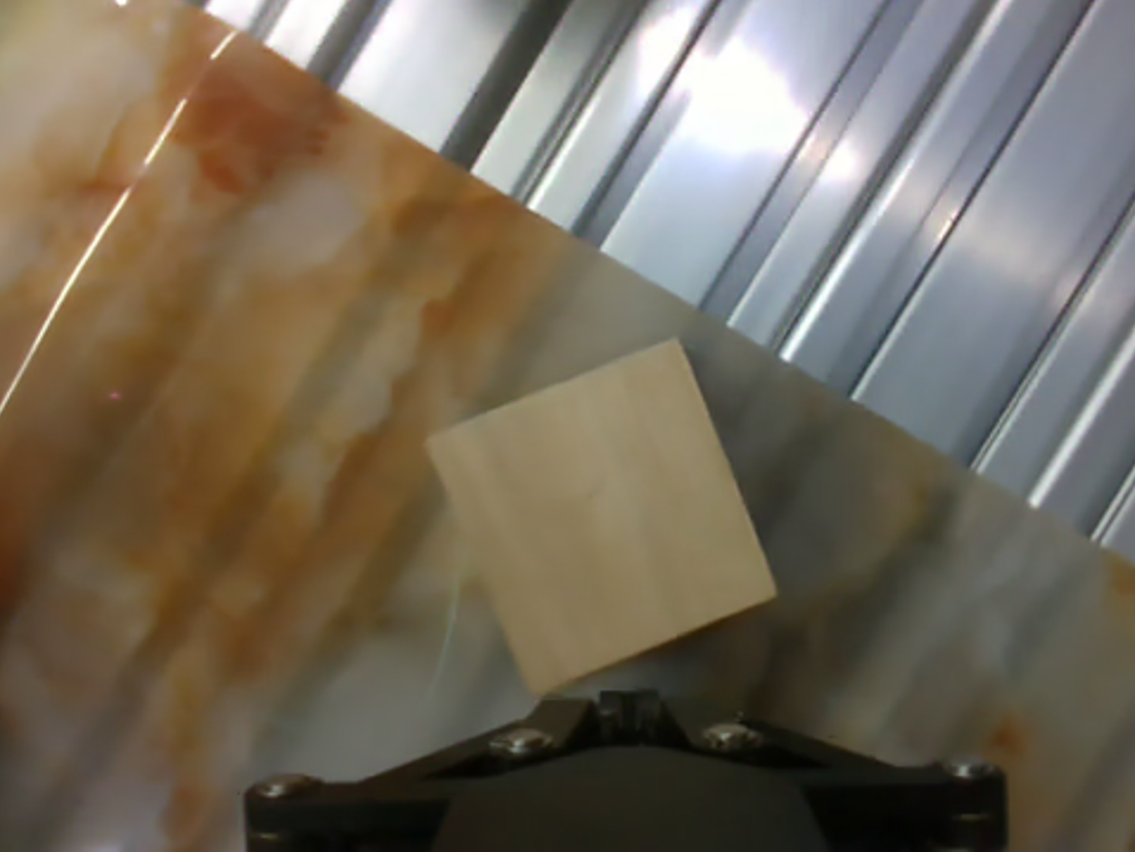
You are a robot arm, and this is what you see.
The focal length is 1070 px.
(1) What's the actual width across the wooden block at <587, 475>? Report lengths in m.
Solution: The wooden block at <587, 475>: about 0.058 meters.
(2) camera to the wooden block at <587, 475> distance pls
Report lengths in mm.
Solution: Maybe 231 millimeters.
